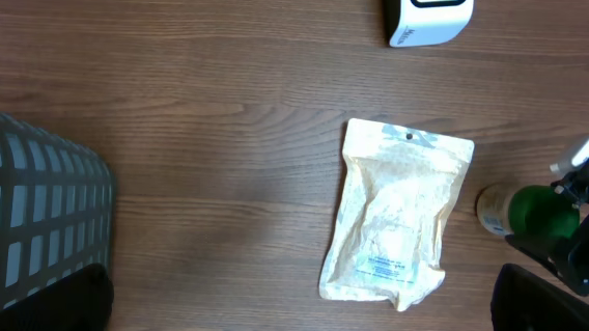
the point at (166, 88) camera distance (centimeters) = 42.4
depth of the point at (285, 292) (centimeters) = 42.8
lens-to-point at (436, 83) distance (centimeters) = 45.9
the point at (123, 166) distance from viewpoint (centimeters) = 41.5
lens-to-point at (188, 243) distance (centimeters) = 41.9
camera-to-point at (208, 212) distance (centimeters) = 42.3
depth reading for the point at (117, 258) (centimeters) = 41.0
